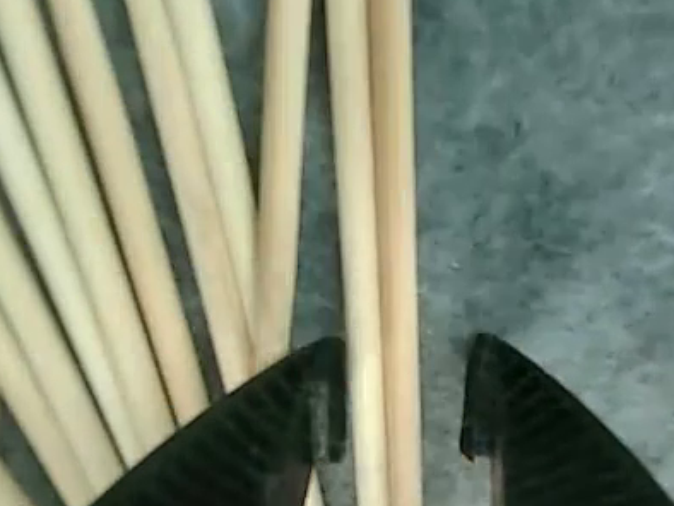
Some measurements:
i need the depth for pixel (x=300, y=204)
Answer in a sentence.

From where the picture was taken, pixel (x=300, y=204) is about 11.8 cm away.

Give me the depth of pixel (x=7, y=503). Answer in a sentence.

From where the picture was taken, pixel (x=7, y=503) is about 13.3 cm away.

distance from camera to pixel (x=147, y=23)? Answer in a sentence.

Pixel (x=147, y=23) lies at roughly 10.6 cm from the camera.

In three-dimensional space, how far apart are pixel (x=300, y=204) and pixel (x=522, y=252)? Answer in a sentence.

The 3D distance between pixel (x=300, y=204) and pixel (x=522, y=252) comes to 3.5 cm.

camera to pixel (x=125, y=404) distance pls
Answer in a sentence.

Pixel (x=125, y=404) lies at roughly 12.8 cm from the camera.

